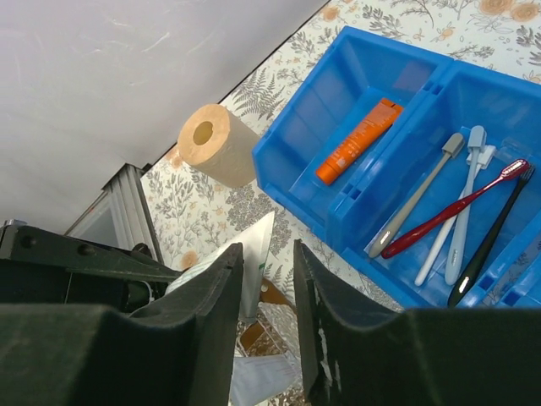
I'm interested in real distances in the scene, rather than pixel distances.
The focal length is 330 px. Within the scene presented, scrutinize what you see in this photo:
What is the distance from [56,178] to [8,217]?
0.511ft

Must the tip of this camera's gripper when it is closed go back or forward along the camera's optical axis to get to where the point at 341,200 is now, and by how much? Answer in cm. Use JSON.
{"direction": "forward", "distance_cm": 20.7}

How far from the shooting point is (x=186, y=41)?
61.4cm

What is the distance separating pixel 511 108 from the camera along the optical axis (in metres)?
0.323

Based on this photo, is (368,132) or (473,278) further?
(368,132)

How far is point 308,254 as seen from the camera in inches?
4.95

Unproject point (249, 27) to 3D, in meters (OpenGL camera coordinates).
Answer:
(-0.041, 0.350, -0.644)

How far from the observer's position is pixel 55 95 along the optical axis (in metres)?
0.589

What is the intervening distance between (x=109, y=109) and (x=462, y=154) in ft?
2.043

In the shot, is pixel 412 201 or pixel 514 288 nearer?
pixel 514 288

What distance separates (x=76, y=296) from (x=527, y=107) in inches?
16.39

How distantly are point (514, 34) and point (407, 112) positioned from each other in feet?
0.734

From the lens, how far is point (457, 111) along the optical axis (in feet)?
1.233

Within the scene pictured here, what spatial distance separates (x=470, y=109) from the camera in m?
0.364

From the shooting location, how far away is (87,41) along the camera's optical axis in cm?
54.7

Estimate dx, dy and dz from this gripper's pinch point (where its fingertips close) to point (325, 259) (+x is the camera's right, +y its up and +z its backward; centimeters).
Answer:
(7.7, -5.4, -31.7)

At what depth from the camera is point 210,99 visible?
28.92 inches

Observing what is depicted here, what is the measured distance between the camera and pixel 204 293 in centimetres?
8.7

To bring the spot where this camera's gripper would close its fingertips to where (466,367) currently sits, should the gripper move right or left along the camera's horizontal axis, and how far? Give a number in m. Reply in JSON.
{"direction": "right", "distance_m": 0.020}

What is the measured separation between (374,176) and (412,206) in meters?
0.104

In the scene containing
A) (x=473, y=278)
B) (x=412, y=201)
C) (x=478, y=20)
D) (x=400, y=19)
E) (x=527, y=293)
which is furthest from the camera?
(x=400, y=19)

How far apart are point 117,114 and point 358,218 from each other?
0.545 meters

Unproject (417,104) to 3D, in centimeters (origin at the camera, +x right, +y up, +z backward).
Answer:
(15.3, 10.7, -34.5)

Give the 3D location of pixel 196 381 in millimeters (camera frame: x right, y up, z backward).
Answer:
(-14, -34, -64)

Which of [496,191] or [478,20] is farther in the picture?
[478,20]

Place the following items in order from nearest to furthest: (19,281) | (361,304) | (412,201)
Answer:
(361,304)
(19,281)
(412,201)

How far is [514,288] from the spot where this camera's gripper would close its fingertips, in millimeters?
228
